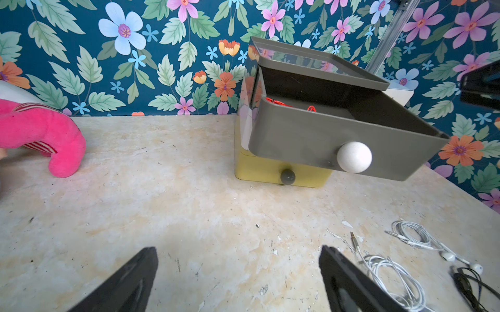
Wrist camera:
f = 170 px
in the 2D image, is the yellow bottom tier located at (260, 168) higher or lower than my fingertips The yellow bottom tier located at (260, 168) is higher in the 2D image.
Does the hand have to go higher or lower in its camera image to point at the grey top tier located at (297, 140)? Up, in its own frame.
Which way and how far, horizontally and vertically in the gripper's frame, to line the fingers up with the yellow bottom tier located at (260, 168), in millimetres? Shift 36 millimetres to the right and 85 millimetres down.
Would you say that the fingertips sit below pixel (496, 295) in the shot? No.
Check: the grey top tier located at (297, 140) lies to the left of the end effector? no
